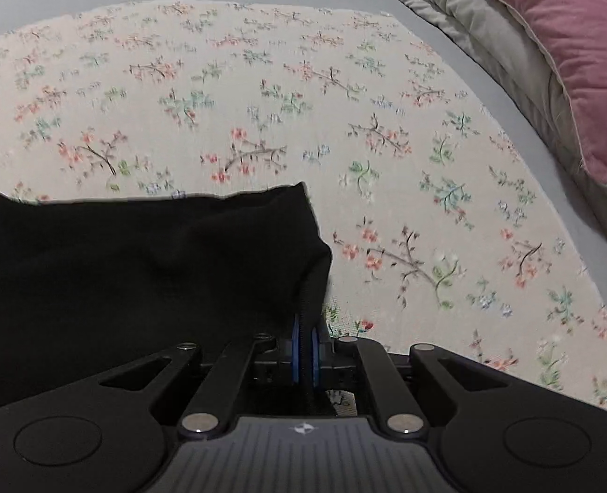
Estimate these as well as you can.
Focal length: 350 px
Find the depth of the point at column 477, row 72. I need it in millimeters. 372mm
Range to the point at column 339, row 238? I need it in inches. 7.3in
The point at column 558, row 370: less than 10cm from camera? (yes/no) no
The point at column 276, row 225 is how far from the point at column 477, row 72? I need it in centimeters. 38.0cm
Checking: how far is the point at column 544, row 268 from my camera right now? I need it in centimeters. 20.0cm
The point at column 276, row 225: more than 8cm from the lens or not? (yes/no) yes
